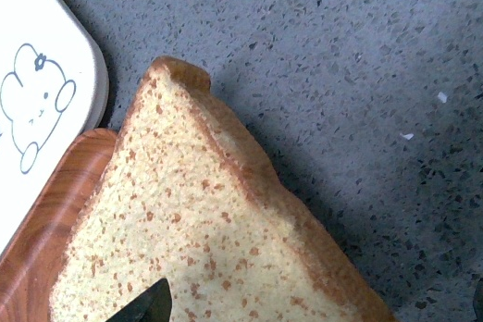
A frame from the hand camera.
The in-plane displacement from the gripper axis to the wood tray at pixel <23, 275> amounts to 15.8 cm left and 7.1 cm down.
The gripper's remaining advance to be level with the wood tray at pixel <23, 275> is 8.5 cm.
